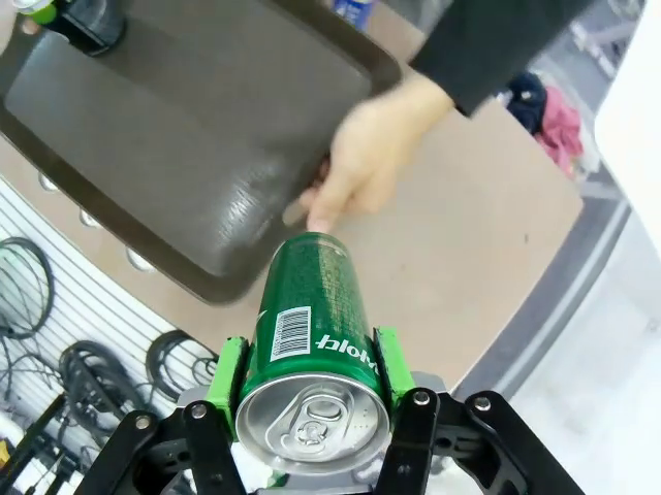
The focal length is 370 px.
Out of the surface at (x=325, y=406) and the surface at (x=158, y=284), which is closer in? Pretty sure it's the surface at (x=325, y=406).
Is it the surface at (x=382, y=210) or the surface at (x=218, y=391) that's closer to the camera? The surface at (x=218, y=391) is closer to the camera.
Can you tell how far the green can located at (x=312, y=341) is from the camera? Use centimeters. Maybe 11.8 centimeters.
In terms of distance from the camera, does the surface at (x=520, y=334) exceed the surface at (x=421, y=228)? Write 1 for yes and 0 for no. 1
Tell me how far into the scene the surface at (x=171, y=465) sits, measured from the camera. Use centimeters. Somewhere near 9.2 centimeters.
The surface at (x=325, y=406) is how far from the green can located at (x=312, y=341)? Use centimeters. approx 2.1 centimeters
